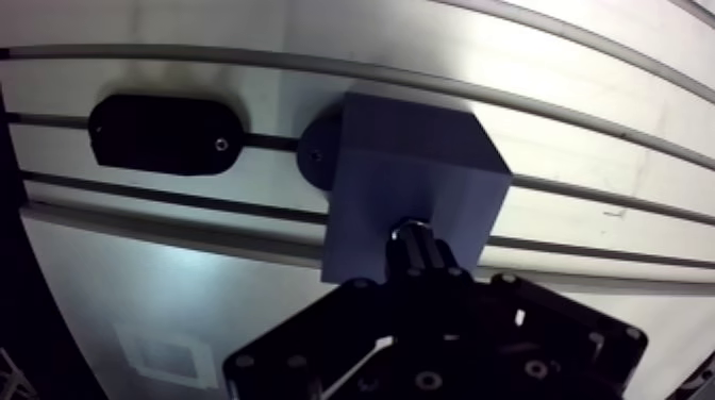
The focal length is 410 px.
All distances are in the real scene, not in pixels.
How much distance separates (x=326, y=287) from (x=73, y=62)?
0.756ft

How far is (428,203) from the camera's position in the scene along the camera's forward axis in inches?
6.78

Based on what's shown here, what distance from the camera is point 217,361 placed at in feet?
1.142

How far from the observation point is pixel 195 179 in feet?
0.820

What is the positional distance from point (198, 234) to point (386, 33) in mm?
182

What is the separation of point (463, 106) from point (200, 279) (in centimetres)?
21.6

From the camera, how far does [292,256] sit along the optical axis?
0.904 feet

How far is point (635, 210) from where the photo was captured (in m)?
0.253

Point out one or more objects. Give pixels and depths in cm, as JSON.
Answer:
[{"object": "bolt", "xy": [400, 229], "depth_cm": 17.6}]

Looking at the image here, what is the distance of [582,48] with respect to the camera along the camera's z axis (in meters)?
0.192

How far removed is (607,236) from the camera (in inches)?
10.50

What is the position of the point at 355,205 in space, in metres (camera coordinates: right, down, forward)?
(0.006, 0.001, 0.174)

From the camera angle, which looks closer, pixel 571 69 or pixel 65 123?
pixel 571 69

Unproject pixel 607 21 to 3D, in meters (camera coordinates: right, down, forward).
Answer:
(0.152, -0.105, 0.181)

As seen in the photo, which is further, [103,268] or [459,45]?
[103,268]

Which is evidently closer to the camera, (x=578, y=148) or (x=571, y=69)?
(x=571, y=69)

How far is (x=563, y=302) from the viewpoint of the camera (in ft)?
0.376

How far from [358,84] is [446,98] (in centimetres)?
4.9
